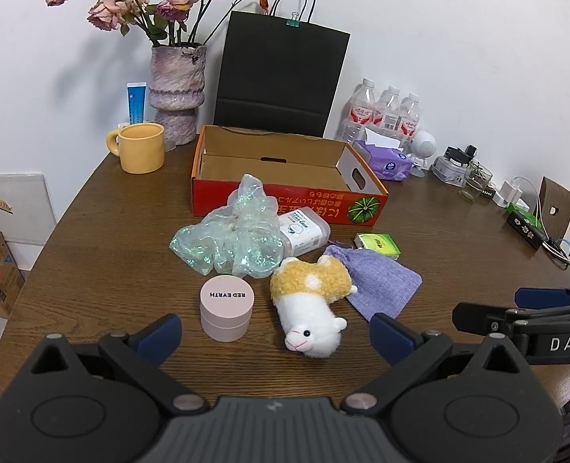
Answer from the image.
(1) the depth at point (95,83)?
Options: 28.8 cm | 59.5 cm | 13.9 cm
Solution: 59.5 cm
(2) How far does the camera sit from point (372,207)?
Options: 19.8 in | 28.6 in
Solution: 19.8 in
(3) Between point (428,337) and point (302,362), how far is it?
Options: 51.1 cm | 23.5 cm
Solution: 23.5 cm
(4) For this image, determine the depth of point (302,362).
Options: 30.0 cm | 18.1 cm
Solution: 30.0 cm
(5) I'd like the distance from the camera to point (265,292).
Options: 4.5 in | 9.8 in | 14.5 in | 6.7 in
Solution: 14.5 in
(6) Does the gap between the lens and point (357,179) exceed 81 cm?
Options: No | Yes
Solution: No
